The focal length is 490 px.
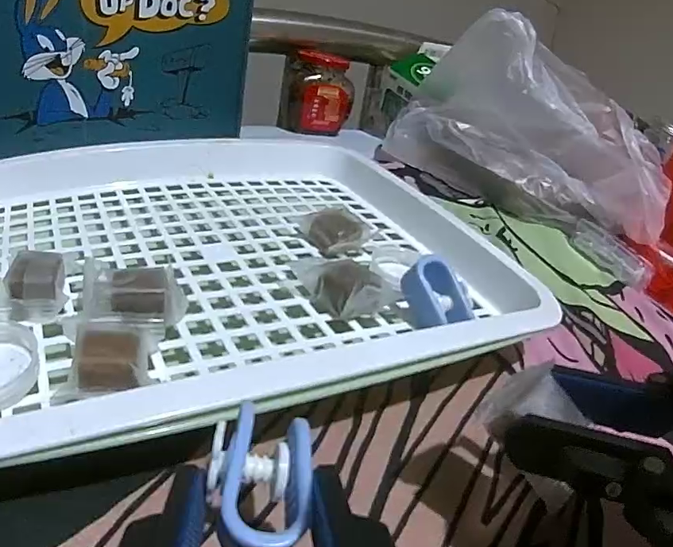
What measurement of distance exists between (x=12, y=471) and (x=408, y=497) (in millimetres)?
147

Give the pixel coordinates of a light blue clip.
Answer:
[260, 491]

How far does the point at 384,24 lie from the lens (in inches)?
70.17

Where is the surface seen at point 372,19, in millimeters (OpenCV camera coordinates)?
(174, -1007, 1748)

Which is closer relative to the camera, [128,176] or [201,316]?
[201,316]

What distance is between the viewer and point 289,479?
11.1cm

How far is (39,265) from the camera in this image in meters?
0.190

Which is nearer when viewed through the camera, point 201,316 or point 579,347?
point 201,316

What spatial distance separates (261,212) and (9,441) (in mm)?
234

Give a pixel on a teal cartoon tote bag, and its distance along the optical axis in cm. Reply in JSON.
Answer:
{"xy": [117, 14], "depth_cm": 37.3}

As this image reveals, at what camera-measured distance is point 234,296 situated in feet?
0.765

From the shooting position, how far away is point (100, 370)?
150 millimetres

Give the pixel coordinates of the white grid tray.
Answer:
(184, 428)

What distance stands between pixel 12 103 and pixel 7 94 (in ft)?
0.035

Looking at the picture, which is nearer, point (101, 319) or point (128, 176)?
point (101, 319)

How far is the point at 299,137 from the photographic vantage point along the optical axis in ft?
1.876

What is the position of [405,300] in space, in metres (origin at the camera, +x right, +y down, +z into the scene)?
(0.037, 0.014, 0.262)

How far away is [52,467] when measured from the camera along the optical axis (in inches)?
5.49

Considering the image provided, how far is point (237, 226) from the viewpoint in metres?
0.297

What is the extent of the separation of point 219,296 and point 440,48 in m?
0.560
